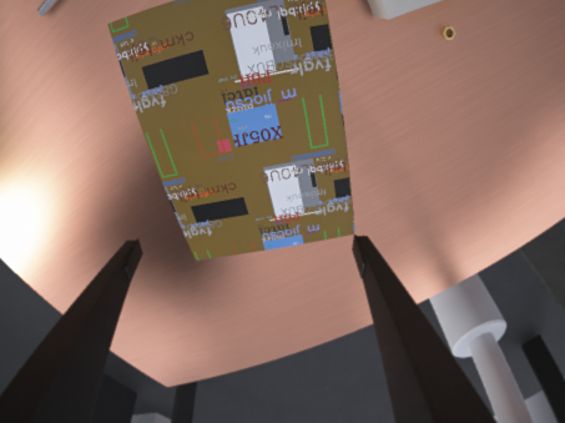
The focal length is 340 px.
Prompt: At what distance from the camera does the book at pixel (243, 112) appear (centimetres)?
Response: Maybe 20.5cm.

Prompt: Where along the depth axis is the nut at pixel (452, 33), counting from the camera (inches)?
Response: Around 7.9in.

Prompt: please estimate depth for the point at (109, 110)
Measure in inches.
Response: Approximately 9.0in.

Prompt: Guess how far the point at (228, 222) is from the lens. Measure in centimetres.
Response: 25.2cm, roughly.

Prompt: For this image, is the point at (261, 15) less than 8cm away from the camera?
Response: No.

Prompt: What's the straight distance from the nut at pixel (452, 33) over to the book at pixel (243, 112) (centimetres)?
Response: Close to 16.3cm.

